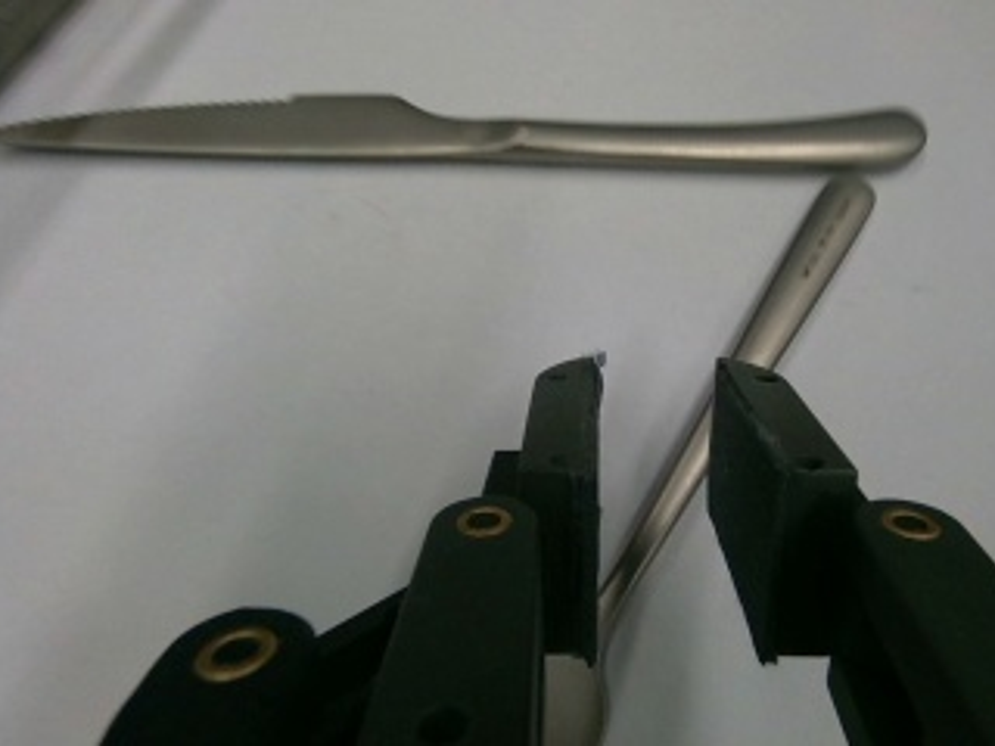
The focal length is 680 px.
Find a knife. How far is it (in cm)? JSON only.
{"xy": [405, 128], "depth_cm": 16.6}
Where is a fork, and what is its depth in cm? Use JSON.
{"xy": [778, 306], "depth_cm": 15.3}
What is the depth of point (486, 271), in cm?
15.3
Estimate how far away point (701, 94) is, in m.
0.182
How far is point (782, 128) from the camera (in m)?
0.172
